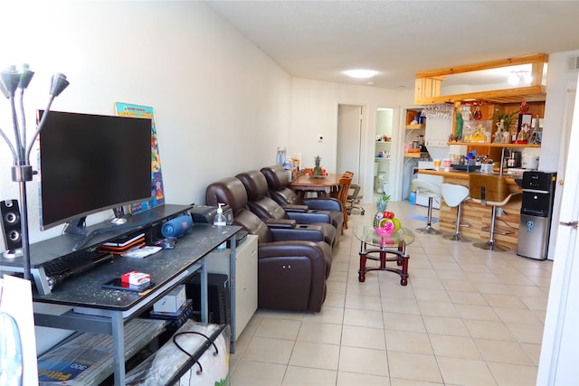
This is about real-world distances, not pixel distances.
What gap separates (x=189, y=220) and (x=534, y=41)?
419 cm

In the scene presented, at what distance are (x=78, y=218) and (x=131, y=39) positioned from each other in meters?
1.23

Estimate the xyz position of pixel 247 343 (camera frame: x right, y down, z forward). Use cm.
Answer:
(-29, 104, 260)

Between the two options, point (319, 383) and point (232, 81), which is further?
point (232, 81)

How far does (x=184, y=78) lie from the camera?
2971 millimetres

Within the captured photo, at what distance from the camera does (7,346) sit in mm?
1038

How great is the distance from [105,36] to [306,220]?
283 cm

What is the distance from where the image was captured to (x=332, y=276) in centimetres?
389

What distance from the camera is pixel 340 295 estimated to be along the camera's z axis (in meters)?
3.44

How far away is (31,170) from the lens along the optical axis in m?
1.26

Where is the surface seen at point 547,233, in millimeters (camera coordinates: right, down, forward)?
(3116, 491, 4559)

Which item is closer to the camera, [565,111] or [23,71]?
[23,71]

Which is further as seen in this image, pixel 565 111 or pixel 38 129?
pixel 565 111

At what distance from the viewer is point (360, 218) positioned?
6816mm

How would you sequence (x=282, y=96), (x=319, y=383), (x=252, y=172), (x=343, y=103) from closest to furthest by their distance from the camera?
1. (x=319, y=383)
2. (x=252, y=172)
3. (x=282, y=96)
4. (x=343, y=103)

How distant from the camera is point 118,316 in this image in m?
1.32

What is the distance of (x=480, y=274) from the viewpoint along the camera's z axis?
4059 mm

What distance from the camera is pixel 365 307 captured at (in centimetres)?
320

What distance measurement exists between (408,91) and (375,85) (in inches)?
38.6

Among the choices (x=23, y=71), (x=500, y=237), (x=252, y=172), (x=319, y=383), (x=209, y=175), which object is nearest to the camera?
(x=23, y=71)

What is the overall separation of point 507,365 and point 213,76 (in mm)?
3217

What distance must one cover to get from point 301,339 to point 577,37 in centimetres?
421

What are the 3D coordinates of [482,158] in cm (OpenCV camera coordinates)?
(313, -56, 612)
